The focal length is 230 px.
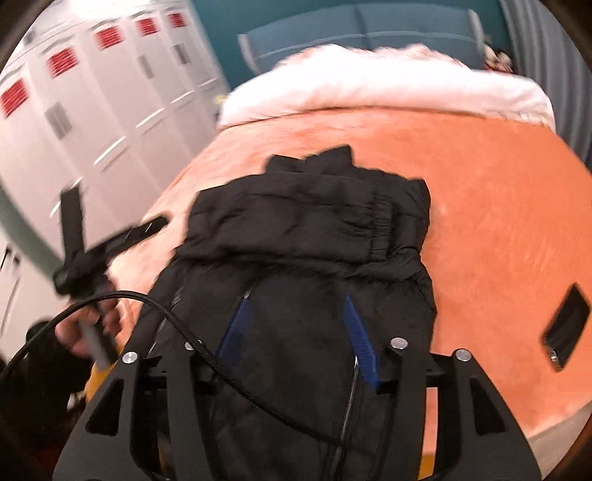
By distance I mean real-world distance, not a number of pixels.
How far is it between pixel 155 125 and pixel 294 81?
1113 millimetres

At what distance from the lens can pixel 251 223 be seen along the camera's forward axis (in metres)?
0.356

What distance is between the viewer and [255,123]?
1.057 metres

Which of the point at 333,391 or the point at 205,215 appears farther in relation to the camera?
the point at 205,215

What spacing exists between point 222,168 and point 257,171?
7.57 inches

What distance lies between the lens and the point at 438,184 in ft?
1.377

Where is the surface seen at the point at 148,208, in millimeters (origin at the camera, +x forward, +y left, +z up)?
(1352, 1010, 237)

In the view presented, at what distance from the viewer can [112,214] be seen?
1089 mm

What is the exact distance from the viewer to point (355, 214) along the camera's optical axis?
1.069ft

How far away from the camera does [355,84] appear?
736mm

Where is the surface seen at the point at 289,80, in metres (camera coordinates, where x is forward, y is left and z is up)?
(0.862, 0.021, 0.747)

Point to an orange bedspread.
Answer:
(499, 207)

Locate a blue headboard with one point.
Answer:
[363, 33]

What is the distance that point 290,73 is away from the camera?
864 mm

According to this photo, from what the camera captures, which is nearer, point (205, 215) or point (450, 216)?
point (450, 216)

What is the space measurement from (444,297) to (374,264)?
12.3 centimetres

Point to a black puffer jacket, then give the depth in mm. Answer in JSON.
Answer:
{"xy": [310, 229], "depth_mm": 329}

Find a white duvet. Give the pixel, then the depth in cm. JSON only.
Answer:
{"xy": [389, 92], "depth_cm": 69.1}

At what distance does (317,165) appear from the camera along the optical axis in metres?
0.467

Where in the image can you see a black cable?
(179,327)

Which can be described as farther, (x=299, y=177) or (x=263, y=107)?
(x=263, y=107)

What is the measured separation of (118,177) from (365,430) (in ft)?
5.362
